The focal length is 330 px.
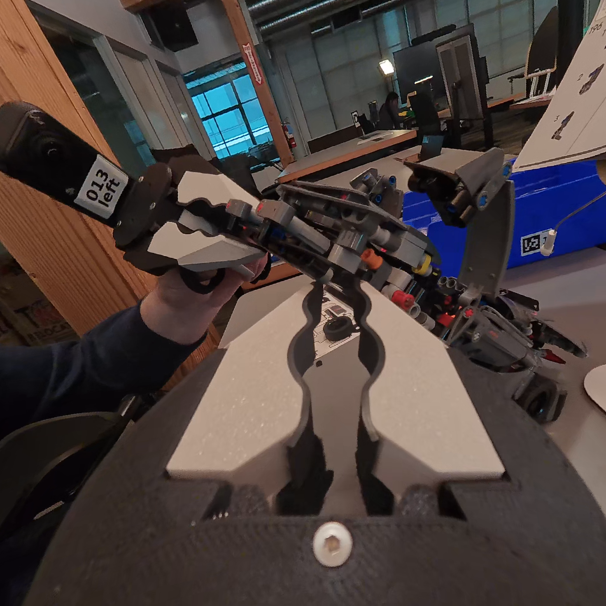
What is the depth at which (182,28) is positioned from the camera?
5.134m

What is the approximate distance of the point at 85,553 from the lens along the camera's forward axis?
0.177ft

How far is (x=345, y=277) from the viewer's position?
0.474 feet

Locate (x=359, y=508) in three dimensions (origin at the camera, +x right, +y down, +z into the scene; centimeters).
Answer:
(4.6, 15.8, 24.5)

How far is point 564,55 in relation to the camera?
2.406ft

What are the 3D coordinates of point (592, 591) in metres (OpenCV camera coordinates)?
(0.042, 0.042, 0.042)

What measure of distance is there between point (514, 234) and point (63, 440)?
0.560 meters

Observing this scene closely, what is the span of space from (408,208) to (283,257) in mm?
529

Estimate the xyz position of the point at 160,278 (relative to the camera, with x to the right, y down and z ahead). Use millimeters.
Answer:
(-126, -21, 322)

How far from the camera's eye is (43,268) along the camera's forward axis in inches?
25.08

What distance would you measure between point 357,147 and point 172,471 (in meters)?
2.097

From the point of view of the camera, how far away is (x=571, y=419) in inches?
9.32

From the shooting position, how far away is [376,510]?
237 mm

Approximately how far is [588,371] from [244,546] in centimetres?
34.0

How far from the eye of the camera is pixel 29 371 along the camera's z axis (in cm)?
36.8

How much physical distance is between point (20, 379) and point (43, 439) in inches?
2.85

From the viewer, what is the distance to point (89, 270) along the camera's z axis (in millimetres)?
636

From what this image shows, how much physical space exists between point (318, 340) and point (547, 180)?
0.500 meters
